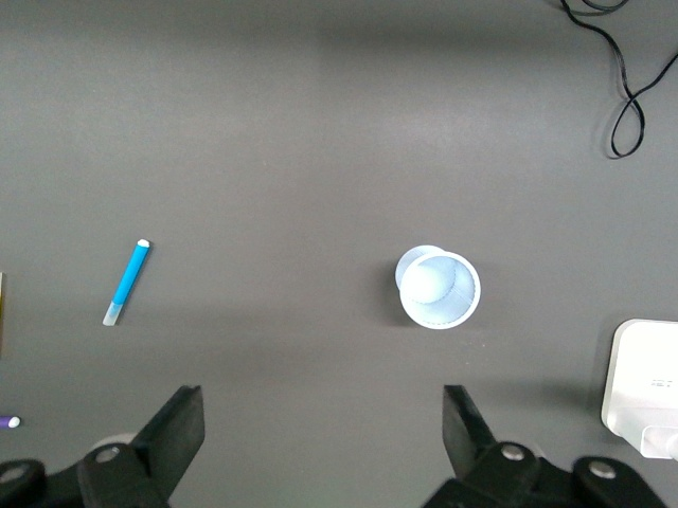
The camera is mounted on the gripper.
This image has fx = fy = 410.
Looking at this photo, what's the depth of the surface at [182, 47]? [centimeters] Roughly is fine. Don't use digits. Fifty-two centimetres.
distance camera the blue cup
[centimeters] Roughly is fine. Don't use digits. Fifty-four centimetres.
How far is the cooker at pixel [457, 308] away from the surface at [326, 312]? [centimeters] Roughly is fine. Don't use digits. Not visible.
